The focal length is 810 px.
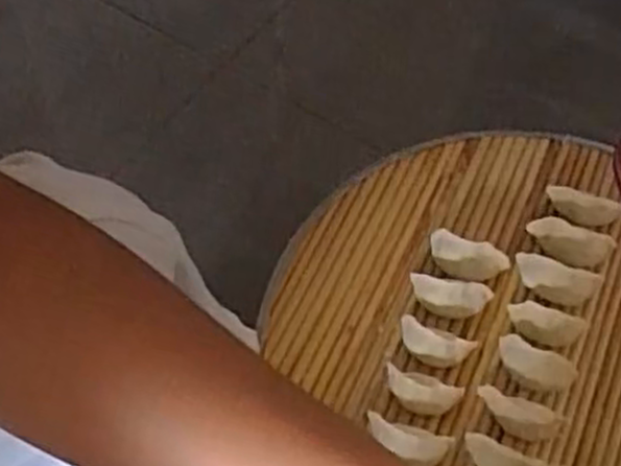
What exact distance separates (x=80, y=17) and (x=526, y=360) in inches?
20.08

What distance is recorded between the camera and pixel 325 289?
62.1 centimetres

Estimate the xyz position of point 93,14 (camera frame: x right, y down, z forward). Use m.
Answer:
(-0.206, -0.207, 0.764)

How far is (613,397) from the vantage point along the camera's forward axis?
1.925 feet

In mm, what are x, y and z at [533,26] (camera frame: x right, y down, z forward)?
(227, -210, 827)

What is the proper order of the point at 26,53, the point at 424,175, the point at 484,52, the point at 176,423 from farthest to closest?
the point at 484,52 → the point at 26,53 → the point at 424,175 → the point at 176,423

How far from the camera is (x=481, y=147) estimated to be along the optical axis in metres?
0.646

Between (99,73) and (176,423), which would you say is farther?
(99,73)

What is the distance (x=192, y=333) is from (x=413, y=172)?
0.404 m

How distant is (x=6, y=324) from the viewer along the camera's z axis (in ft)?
0.855

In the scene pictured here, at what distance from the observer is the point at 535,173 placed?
0.636m

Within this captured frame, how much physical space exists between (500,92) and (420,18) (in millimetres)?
131

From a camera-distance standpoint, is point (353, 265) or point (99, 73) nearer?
point (353, 265)

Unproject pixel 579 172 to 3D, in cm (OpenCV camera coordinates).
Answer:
(21.1, -4.7, 63.8)

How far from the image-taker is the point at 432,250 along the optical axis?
0.607 m

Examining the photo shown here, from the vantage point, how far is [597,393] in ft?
1.916

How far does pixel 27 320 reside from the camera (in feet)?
0.861

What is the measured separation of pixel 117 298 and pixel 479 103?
2.396 ft

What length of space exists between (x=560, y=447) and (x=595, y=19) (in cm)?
44.3

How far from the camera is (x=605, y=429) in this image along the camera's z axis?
57.9cm

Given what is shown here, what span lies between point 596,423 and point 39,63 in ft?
1.979

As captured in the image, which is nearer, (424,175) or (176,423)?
(176,423)

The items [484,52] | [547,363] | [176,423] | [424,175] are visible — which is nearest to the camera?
[176,423]
